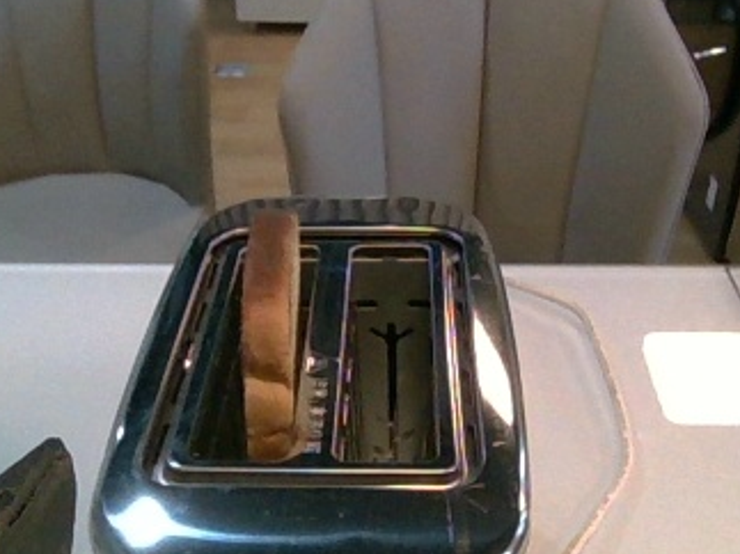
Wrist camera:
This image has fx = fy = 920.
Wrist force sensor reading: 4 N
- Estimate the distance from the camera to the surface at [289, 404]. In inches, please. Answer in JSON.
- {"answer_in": 13.0}
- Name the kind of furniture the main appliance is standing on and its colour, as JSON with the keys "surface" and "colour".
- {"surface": "table", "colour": "white"}
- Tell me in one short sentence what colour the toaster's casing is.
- The toaster's casing is shiny silver.
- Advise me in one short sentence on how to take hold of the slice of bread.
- Grip the slice gently by its exposed top so it isn't crushed, and keep clear of the metal around it, which may be hot.
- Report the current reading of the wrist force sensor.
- 4 N
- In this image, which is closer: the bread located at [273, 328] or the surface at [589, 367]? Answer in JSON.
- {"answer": "bread located at [273, 328]"}
